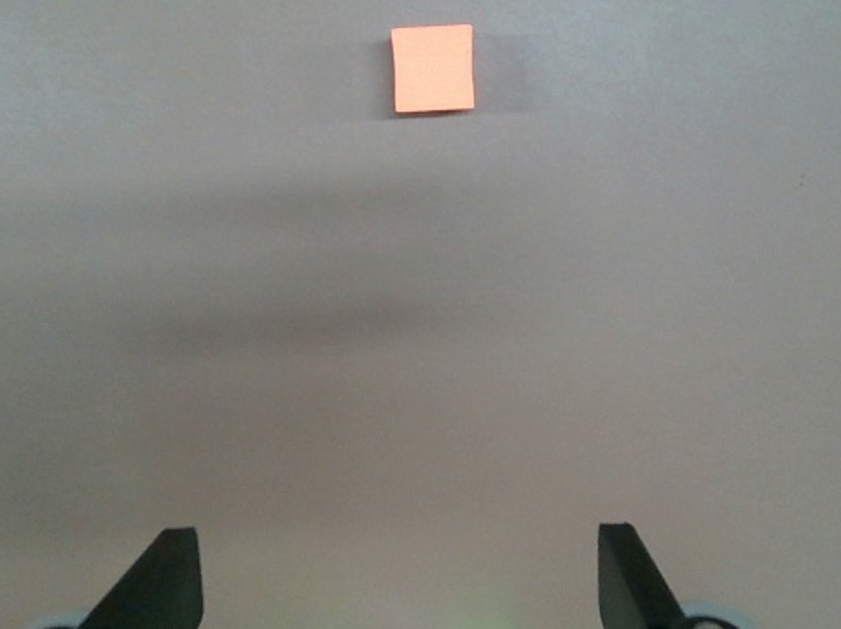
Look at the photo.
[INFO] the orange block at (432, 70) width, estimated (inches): 2.3
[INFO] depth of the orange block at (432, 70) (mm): 510
